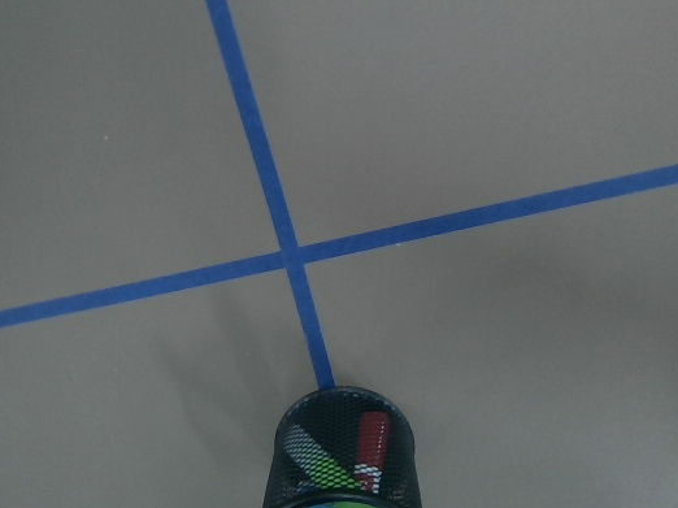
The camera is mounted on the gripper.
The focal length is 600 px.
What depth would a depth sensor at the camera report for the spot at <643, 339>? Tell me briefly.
33.5 centimetres from the camera.
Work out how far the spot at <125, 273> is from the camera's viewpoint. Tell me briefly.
I'd say 33.1 centimetres.
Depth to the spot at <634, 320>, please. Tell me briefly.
Maybe 33.1 centimetres.
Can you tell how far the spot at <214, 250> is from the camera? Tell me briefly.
About 32.6 centimetres from the camera.
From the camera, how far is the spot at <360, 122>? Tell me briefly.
I'd estimate 30.4 centimetres.
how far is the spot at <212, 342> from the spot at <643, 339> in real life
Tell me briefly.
Somewhere around 24.1 centimetres.
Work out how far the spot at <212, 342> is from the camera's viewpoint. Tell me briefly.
It's 34.2 centimetres away.
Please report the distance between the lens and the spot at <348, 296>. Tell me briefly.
Close to 33.2 centimetres.
